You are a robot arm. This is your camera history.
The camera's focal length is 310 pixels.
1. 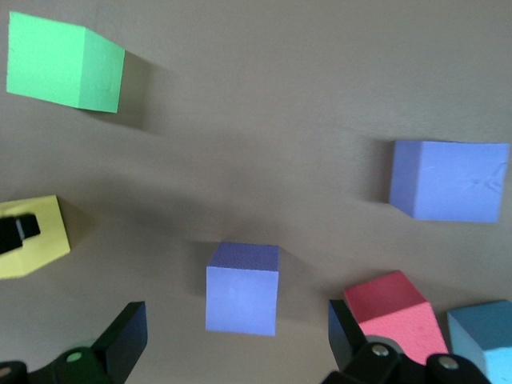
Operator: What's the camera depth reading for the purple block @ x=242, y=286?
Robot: Its depth is about 25.3 cm.
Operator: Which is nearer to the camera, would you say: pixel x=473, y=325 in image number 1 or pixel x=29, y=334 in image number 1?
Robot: pixel x=473, y=325 in image number 1
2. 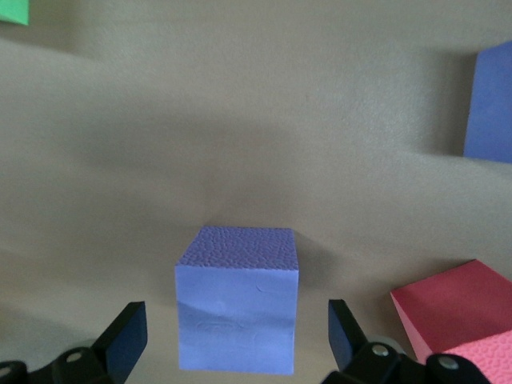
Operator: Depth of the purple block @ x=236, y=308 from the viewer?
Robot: Its depth is about 14.4 cm.
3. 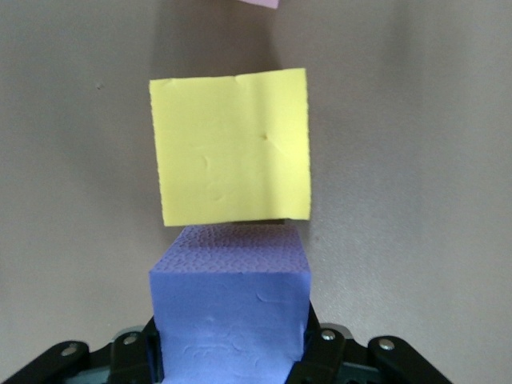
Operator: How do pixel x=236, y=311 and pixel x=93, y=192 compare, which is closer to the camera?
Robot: It's pixel x=236, y=311.
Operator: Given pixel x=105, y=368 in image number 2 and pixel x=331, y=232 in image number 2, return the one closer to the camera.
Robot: Pixel x=105, y=368 in image number 2 is closer.
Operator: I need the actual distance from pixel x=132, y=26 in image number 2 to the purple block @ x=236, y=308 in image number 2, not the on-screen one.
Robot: My estimate is 16.9 cm.
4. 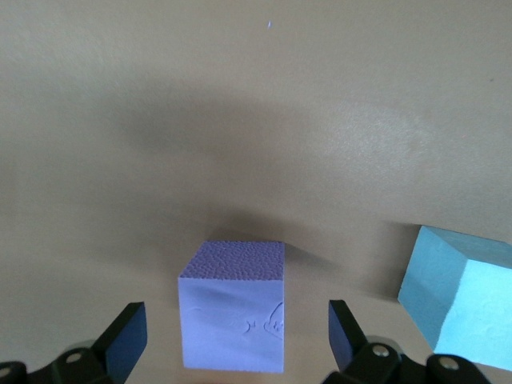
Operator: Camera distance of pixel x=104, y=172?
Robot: Estimated at 22.4 cm.
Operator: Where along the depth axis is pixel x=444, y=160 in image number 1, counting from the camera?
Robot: I'd say 22.8 cm.
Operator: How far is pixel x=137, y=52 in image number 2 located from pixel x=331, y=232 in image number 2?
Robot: ~16.3 cm
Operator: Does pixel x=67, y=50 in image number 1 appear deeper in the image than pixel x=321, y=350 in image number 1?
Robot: Nope
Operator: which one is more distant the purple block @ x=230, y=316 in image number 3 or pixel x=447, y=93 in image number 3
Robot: The more distant is pixel x=447, y=93 in image number 3.
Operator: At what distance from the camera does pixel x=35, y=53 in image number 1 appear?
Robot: 23.2 cm from the camera.
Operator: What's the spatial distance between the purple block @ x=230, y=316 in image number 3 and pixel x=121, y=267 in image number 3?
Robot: 11.4 cm or so.
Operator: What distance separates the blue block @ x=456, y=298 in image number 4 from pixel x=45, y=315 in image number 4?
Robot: It's about 30.1 cm.
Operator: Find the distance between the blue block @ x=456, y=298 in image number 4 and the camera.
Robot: Approximately 16.9 cm.
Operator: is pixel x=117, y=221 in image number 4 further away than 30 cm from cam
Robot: Nope
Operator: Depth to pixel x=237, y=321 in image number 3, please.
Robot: I'd say 11.2 cm.
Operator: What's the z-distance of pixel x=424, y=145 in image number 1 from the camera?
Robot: The camera is 22.9 cm from pixel x=424, y=145 in image number 1.
